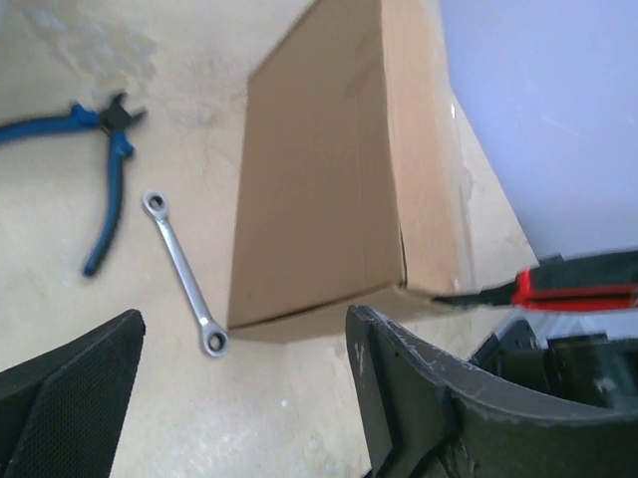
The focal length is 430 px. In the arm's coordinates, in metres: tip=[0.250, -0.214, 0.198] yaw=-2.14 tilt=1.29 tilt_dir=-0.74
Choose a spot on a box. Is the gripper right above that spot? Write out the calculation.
Box: at (353, 231)
Spot straight below the gripper: (121, 366)
Gap right in the picture ≈ 0.083 m
Gap up in the picture ≈ 0.065 m
Picture right, in the arm's axes = (cos(yaw), sin(yaw)) = (cos(-2.14), sin(-2.14)) = (-0.539, -0.842)
Picture up, in the arm's axes = (-sin(yaw), cos(yaw)) = (0.842, -0.539)
Move = gap right × picture right + gap up × picture up = 0.083 × (-0.539, -0.842) + 0.065 × (0.842, -0.539) = (0.010, -0.105) m
New position = tip + move = (0.250, -0.214) + (0.010, -0.105) = (0.260, -0.319) m
Length of the move = √(0.010² + (-0.105)²) = 0.105 m
Lined up (within 0.02 m)? 0.105 ≥ 0.02, so no
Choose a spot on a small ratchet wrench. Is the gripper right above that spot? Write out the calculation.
Small ratchet wrench: at (212, 334)
Spot straight below the gripper: (121, 366)
Gap right in the picture ≈ 0.066 m
Gap up in the picture ≈ 0.029 m
Picture right, in the arm's axes = (cos(yaw), sin(yaw)) = (cos(-2.14), sin(-2.14)) = (-0.539, -0.842)
Picture up, in the arm's axes = (-sin(yaw), cos(yaw)) = (0.842, -0.539)
Move = gap right × picture right + gap up × picture up = 0.066 × (-0.539, -0.842) + 0.029 × (0.842, -0.539) = (-0.011, -0.071) m
New position = tip + move = (0.250, -0.214) + (-0.011, -0.071) = (0.239, -0.285) m
Length of the move = √((-0.011)² + (-0.071)²) = 0.072 m
Lined up (within 0.02 m)? 0.072 ≥ 0.02, so no
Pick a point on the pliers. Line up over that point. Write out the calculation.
Pliers: at (110, 119)
Spot straight below the gripper: (121, 366)
Gap right in the picture ≈ -0.039 m
Gap up in the picture ≈ 0.177 m
Picture right, in the arm's axes = (cos(yaw), sin(yaw)) = (cos(-2.14), sin(-2.14)) = (-0.539, -0.842)
Picture up, in the arm's axes = (-sin(yaw), cos(yaw)) = (0.842, -0.539)
Move = gap right × picture right + gap up × picture up = -0.039 × (-0.539, -0.842) + 0.177 × (0.842, -0.539) = (0.170, -0.063) m
New position = tip + move = (0.250, -0.214) + (0.170, -0.063) = (0.420, -0.277) m
Length of the move = √(0.170² + (-0.063)²) = 0.181 m
Lined up before the move (within 0.02 m)? 0.181 ≥ 0.02, so no
